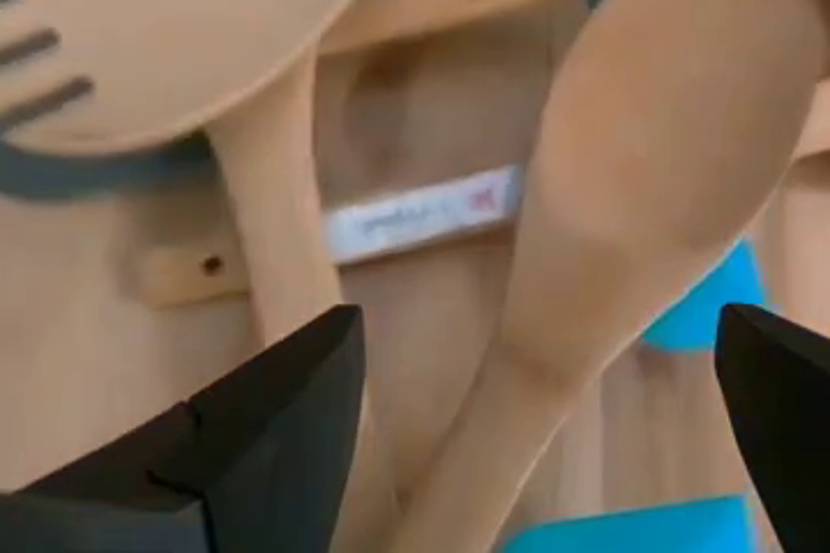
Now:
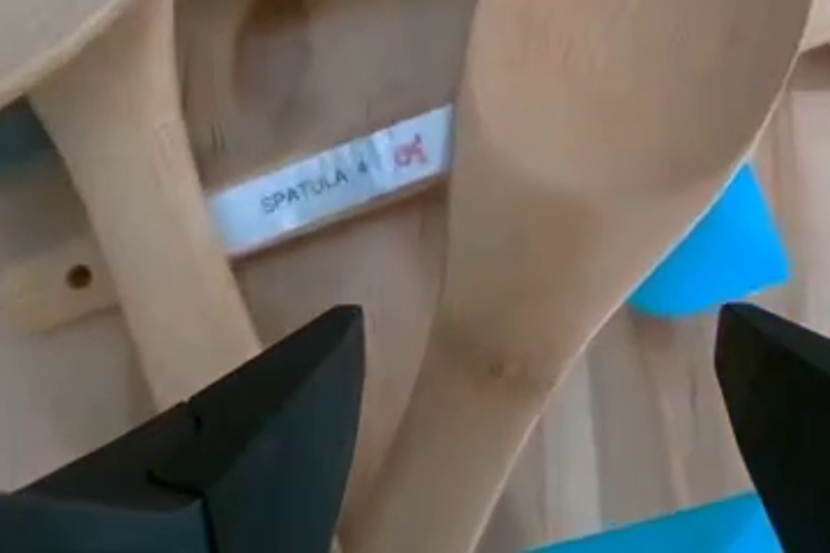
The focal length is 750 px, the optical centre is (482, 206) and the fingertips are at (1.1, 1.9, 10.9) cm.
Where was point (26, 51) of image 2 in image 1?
[222, 91]
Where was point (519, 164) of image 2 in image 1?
[572, 216]
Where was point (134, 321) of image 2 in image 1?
[262, 305]
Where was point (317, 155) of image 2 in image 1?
[408, 193]
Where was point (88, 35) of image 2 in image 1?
[267, 84]
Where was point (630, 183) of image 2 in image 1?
[656, 239]
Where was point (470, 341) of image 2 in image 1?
[520, 351]
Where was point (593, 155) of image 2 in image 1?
[630, 215]
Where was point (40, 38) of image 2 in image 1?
[233, 82]
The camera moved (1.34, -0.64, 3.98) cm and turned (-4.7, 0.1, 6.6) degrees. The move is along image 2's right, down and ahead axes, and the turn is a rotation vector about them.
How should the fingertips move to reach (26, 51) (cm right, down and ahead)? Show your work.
Match in image 1: (222, 91)
Lens distortion: small
Without the rotation = (222, 91) rotated by (4.7, -0.1, -6.6) degrees = (202, 59)
Disparity in x = 202 - 26 = 176 px
Pixels from centre = 202 - 482 = -280 px
Depth = (focal length × move right - pixels from centre × move ahead) / disparity = (750 × 1.34 - (-280) × 3.98) / 176 = (1005 - (-1114.4)) / 176 = 2119.4 / 176 = 12.0 cm
Right of the camera = (x - centre x) × depth / focal length = (26 - 482) × 12.0 / 750 = -7.3 cm
Down from the camera = (y - centre y) × depth / focal length = (51 - 206) × 12.0 / 750 = -2.5 cm
Offset = (right, down, depth) - fingertips = (-7.3, -2.5, 12.0) - (1.1, 1.9, 10.9) = (-8.4, -4.4, 1.1) cm
Between the fingers? no
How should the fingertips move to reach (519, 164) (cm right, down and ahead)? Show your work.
Match in image 1: (572, 216)
Lens distortion: small
Without the rotation = (572, 216) rotated by (4.7, -0.1, -6.6) degrees = (568, 144)
Disparity in x = 568 - 519 = 49 px
Pixels from centre = 568 - 482 = 86 px
Depth = (focal length × move right - pixels from centre × move ahead) / disparity = (750 × 1.34 - 86 × 3.98) / 49 = (1005 - 342.28) / 49 = 662.72 / 49 = 13.5 cm
Right of the camera = (x - centre x) × depth / focal length = (519 - 482) × 13.5 / 750 = 0.7 cm
Down from the camera = (y - centre y) × depth / focal length = (164 - 206) × 13.5 / 750 = -0.8 cm
Offset = (right, down, depth) - fingertips = (0.7, -0.8, 13.5) - (1.1, 1.9, 10.9) = (-0.4, -2.7, 2.6) cm
Between the fingers? no
